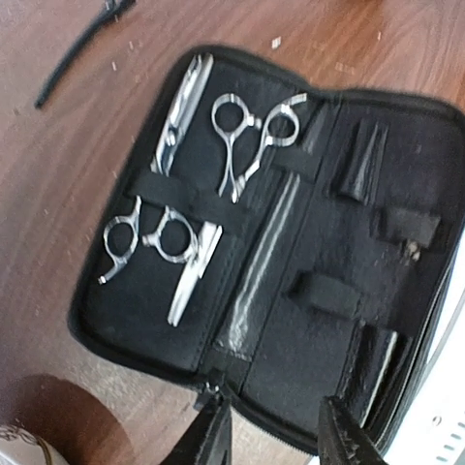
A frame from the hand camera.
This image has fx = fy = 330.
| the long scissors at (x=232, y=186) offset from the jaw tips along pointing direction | 128 mm |
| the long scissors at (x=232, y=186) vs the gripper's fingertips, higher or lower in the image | higher |
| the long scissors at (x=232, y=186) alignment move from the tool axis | 26 mm left, 37 mm up |
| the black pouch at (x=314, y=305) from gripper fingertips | 84 mm |
